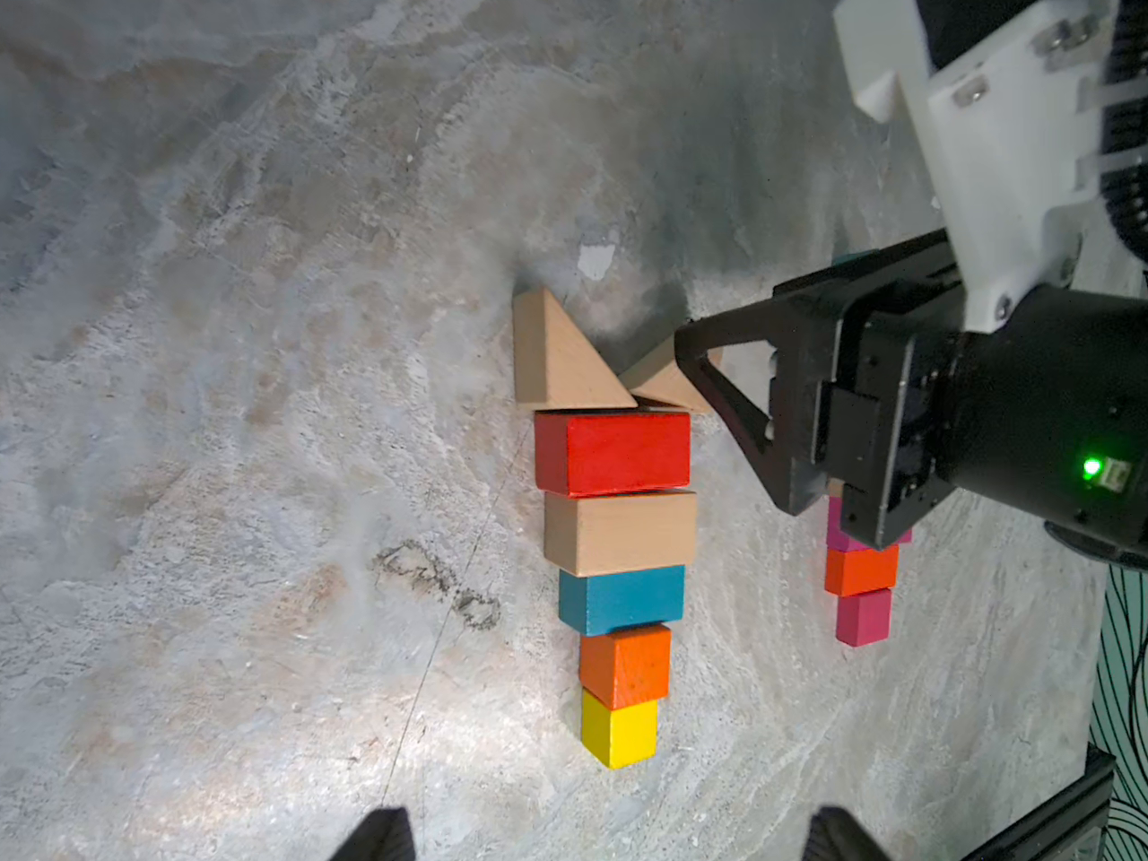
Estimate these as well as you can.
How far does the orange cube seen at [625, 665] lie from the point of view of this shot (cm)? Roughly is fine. 25 centimeters.
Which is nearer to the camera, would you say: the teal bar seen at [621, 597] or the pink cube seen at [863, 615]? The teal bar.
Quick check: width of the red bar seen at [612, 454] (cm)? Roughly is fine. 3 centimeters.
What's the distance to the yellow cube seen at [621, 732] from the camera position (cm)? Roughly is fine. 26 centimeters.
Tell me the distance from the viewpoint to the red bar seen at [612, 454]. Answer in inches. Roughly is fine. 9 inches.
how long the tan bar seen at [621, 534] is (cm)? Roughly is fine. 7 centimeters.
